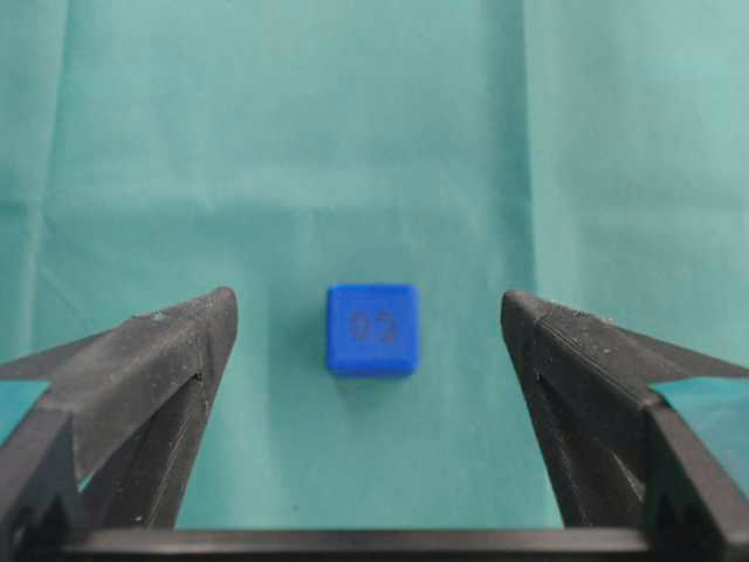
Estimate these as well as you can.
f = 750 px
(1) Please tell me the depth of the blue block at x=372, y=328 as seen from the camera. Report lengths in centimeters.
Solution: Approx. 32.1 centimeters.
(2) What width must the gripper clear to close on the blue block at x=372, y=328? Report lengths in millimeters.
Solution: Approx. 40 millimeters.
